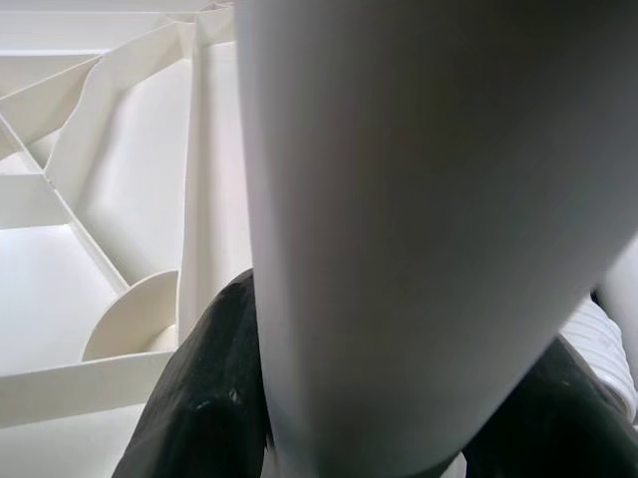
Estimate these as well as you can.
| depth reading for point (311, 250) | 2.2 inches |
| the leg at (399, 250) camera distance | 2.1 inches |
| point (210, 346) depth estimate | 2.4 inches |
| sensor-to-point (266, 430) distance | 2.5 inches |
